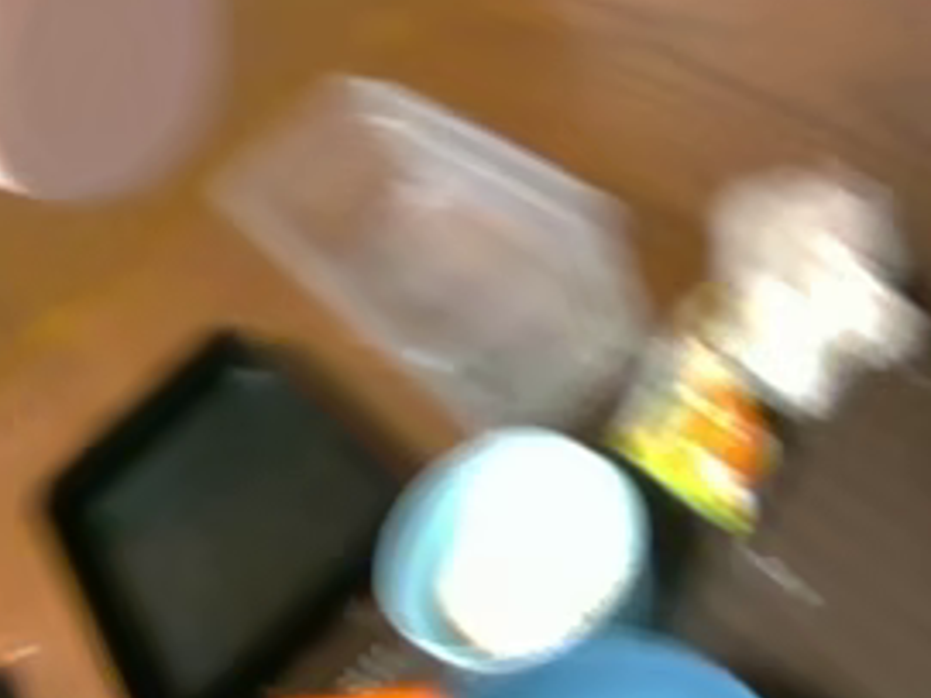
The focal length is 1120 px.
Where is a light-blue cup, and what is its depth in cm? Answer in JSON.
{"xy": [517, 445], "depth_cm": 56.0}
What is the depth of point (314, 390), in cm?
74.5
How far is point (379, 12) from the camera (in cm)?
106.1
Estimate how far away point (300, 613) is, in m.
0.589
